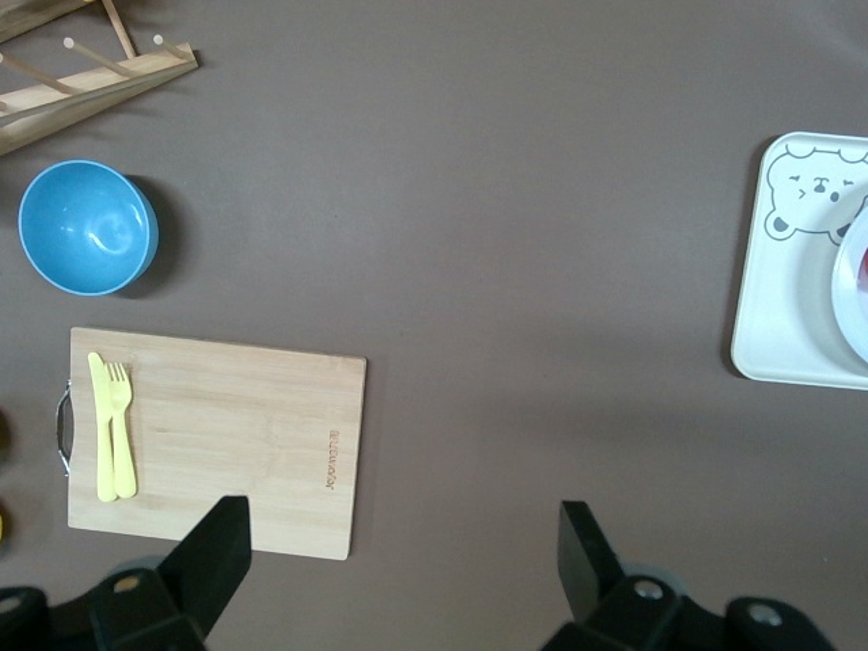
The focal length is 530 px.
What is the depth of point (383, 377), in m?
0.593
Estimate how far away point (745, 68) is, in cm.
55.1
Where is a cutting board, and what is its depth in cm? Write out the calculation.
Pixel: (231, 419)
Endpoints: (75, 429), (357, 459)
Span in pixels = √((357 - 75)² + (459 - 429)²) = 284 px
True span ≈ 32.3 cm
Depth = focal length × true span / span in pixels = 530 × 32.3 / 284 = 60.3 cm
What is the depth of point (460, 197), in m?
0.570
